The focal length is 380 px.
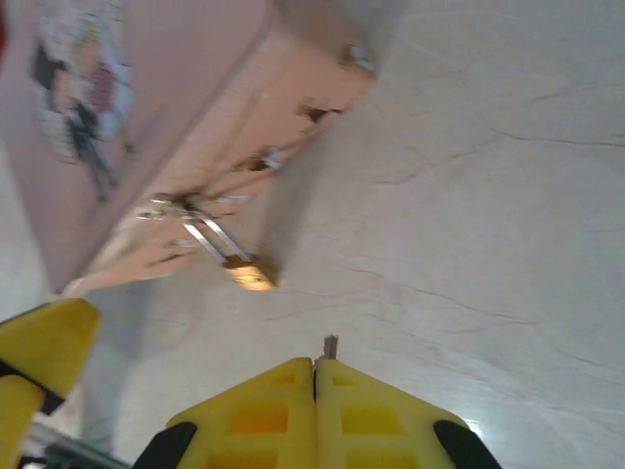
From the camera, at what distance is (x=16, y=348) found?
21.2cm

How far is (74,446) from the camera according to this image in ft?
1.479

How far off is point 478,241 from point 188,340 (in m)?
0.237

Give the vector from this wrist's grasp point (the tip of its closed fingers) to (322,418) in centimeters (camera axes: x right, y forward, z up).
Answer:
(0.1, -2.8, 0.4)

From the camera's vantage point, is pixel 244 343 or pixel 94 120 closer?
pixel 94 120

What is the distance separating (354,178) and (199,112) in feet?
0.307

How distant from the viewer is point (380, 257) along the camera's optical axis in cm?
21.3

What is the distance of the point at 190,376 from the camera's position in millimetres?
316

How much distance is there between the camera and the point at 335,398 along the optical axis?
0.234ft

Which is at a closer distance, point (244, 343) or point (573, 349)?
point (573, 349)

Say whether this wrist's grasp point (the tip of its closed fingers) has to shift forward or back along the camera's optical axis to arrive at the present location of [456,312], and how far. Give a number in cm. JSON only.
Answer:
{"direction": "forward", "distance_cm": 9.9}

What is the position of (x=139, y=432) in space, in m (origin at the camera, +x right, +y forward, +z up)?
(-0.164, 0.369, -0.191)

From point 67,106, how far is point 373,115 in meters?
0.180

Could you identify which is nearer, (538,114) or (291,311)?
(538,114)

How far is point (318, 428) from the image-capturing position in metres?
0.062

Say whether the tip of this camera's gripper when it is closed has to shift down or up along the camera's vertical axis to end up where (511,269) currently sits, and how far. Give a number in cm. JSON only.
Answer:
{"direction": "up", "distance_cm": 2.0}

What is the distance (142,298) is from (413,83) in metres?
0.289

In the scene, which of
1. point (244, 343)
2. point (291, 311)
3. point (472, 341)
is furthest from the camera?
point (244, 343)

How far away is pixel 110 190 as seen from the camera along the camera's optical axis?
0.208 metres

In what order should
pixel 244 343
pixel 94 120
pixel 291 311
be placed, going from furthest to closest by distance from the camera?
pixel 244 343, pixel 291 311, pixel 94 120

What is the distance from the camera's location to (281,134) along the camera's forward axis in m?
0.207

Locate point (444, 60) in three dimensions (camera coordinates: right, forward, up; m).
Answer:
(0.067, 0.186, 0.086)

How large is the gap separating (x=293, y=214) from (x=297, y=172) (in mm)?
26

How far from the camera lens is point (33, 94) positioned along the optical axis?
0.249 meters

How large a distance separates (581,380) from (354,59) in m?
0.178

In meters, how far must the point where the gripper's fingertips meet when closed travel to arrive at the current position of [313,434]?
0.033

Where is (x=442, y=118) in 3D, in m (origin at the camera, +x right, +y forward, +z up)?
(0.067, 0.188, 0.058)
